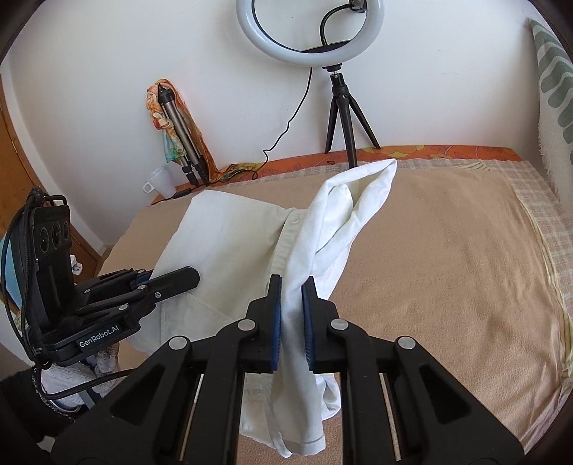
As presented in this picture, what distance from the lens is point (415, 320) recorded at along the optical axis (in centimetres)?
19.7

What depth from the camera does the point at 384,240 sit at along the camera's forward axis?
28.4 centimetres

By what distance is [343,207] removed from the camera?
0.136 meters

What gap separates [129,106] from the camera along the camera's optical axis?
1.579ft

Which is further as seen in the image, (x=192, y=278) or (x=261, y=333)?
(x=192, y=278)

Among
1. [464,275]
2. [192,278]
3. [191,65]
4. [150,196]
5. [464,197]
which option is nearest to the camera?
[192,278]

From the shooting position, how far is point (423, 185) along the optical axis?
32.8cm

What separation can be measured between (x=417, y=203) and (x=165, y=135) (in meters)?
0.586

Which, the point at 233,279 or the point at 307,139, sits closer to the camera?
the point at 233,279

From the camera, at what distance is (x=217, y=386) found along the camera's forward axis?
0.157 ft

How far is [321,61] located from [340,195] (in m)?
0.323

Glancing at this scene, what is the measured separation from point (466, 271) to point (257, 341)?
0.886 feet

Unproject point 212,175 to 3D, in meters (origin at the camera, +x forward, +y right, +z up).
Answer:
(0.585, -0.210, 0.142)

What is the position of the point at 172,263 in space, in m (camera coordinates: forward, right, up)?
(0.165, -0.096, -0.031)

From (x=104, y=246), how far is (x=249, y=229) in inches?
76.89

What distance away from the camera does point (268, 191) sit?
1.497ft

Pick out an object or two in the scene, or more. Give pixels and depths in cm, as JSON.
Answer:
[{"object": "white button-up shirt", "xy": [229, 246], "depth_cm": 16.8}]

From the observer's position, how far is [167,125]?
1.493 feet
